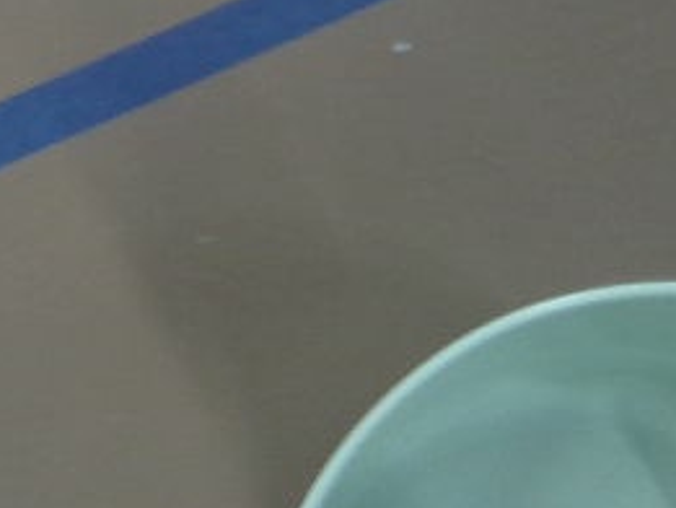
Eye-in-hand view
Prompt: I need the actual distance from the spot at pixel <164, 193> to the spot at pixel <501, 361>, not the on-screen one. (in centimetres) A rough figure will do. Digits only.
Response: 6

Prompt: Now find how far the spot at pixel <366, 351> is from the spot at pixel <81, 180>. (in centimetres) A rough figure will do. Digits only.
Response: 5

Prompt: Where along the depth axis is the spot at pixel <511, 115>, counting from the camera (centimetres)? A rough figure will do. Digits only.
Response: 20

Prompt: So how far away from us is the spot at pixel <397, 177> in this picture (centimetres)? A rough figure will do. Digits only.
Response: 20

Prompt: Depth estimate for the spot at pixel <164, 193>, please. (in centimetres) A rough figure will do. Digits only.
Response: 19

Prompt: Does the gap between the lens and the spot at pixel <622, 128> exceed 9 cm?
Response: Yes.

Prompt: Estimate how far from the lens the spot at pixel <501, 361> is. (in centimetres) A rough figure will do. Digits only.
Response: 19

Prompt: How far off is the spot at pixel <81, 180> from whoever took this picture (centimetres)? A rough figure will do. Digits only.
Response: 19

